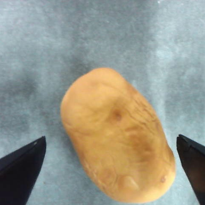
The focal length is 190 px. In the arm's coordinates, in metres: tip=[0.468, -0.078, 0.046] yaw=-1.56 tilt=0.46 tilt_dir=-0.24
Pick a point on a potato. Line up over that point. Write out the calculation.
Potato: pixel (117, 136)
Going straight down, the gripper lands at: (112, 141)
Offset right in the picture: about 0.001 m
Offset up in the picture: about 0.006 m
Picture right, in the arm's axes = (cos(yaw), sin(yaw)) = (cos(-1.56), sin(-1.56)) = (0.011, -1.000)
Picture up, in the arm's axes = (-sin(yaw), cos(yaw)) = (1.000, 0.011)
Move = offset right * picture right + offset up * picture up = 0.001 * (0.011, -1.000) + 0.006 * (1.000, 0.011) = (0.006, -0.001) m
New position = tip + move = (0.468, -0.078) + (0.006, -0.001) = (0.474, -0.079) m
Distance to move = sqrt(0.006^2 + (-0.001)^2) = 0.006 m
Lined up already (within 0.02 m)? 0.006 < 0.02, so yes
